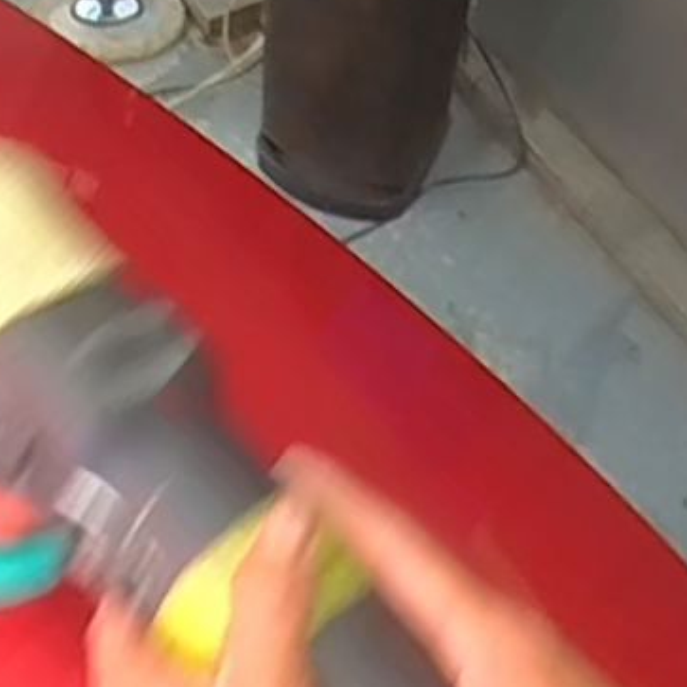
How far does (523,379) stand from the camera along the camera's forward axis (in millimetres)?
1721

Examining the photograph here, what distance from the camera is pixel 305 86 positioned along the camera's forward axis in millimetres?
1743

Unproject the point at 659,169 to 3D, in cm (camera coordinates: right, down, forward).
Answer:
(51.5, -28.4, 185.3)

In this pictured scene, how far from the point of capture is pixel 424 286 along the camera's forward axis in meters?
1.764

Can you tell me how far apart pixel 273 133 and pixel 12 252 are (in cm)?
154.2

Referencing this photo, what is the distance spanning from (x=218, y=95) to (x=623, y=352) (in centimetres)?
84.7

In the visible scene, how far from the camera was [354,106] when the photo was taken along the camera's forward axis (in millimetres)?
1748

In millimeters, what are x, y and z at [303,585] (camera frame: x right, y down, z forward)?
(-11, 65, 313)

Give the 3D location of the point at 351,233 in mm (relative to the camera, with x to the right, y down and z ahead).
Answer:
(13, -187, 1939)

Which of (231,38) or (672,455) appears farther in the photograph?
(231,38)

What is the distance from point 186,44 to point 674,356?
3.473ft

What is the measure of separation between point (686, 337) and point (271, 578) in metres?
1.573

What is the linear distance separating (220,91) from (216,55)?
0.407ft

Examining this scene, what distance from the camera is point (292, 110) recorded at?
1.797 metres

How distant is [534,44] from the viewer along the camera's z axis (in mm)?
1836

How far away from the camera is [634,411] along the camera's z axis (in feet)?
5.546

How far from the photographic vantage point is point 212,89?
6.725ft

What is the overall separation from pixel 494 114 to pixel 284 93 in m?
0.426

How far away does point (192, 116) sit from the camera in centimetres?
205.3

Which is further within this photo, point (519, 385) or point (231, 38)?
point (231, 38)

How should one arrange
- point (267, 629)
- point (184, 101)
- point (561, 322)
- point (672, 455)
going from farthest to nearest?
point (184, 101) → point (561, 322) → point (672, 455) → point (267, 629)

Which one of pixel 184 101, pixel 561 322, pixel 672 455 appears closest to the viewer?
pixel 672 455

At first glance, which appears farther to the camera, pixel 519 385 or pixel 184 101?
pixel 184 101
